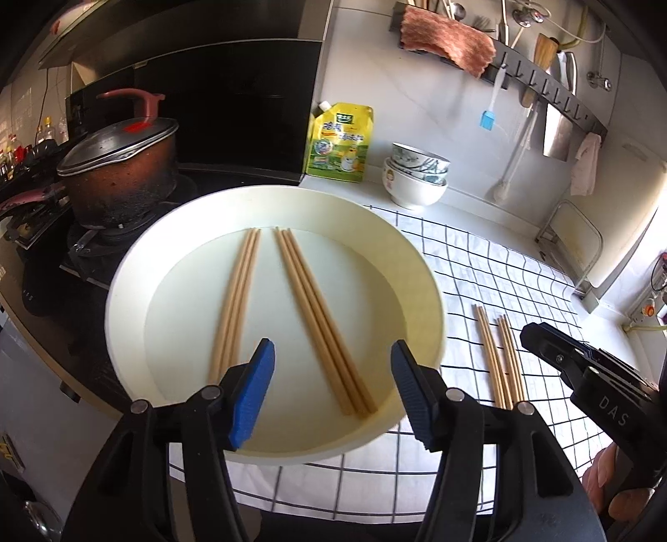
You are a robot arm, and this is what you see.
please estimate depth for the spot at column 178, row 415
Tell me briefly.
Looks like 6.4 cm.
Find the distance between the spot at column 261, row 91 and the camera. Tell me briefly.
Estimated at 37.6 cm.
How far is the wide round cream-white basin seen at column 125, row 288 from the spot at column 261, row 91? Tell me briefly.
Straight line: 42.5 cm.
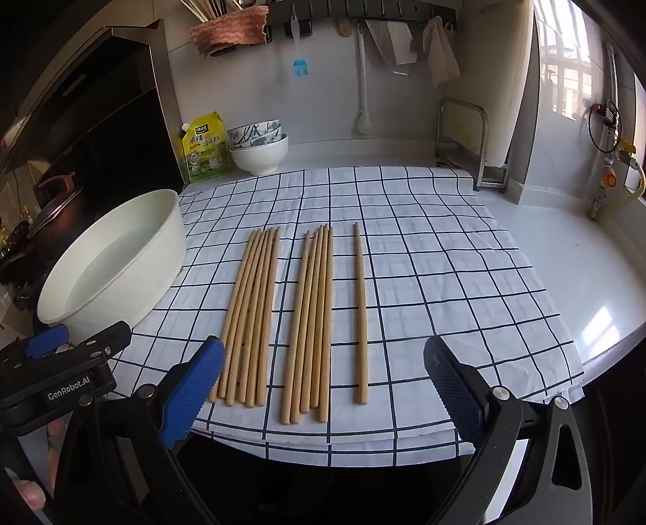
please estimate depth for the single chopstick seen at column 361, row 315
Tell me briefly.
Looks like 22.2 cm.
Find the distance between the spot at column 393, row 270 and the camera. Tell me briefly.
Estimated at 26.7 cm.
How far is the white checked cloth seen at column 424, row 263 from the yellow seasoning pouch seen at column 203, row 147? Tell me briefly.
Straight line: 60.1 cm.
